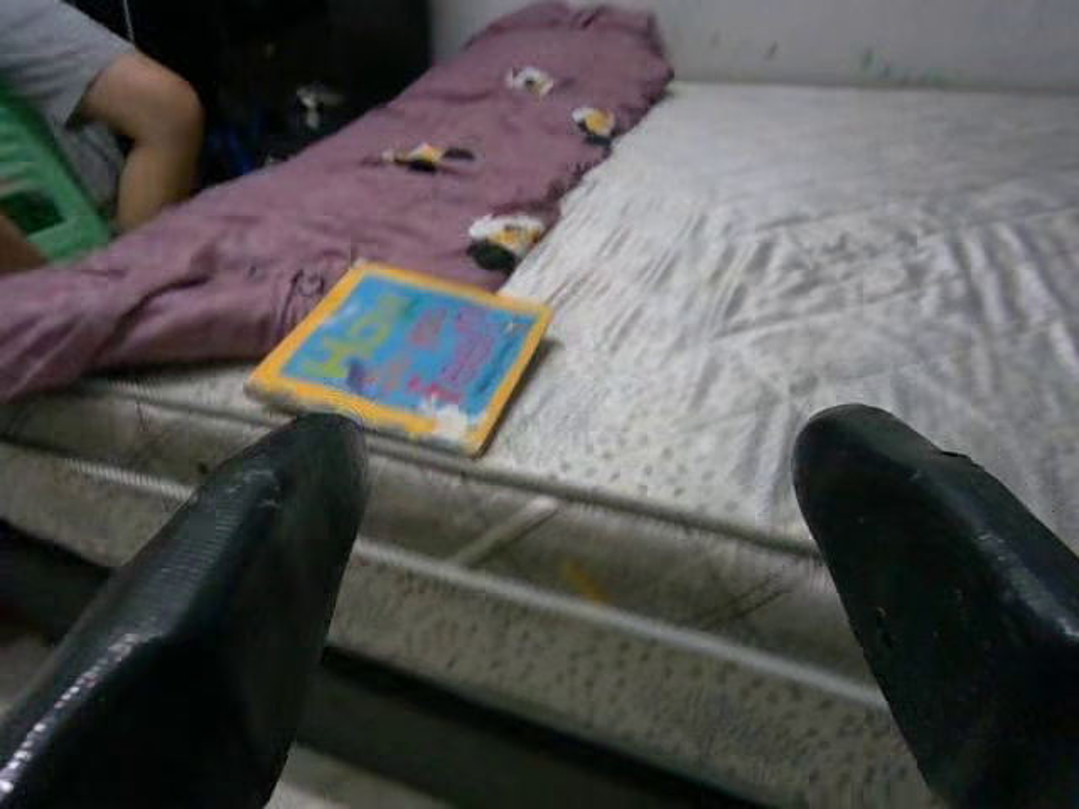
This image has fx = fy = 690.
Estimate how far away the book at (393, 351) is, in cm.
55.4
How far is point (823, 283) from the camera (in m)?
0.65
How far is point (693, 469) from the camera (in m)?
0.44
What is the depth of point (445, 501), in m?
0.45
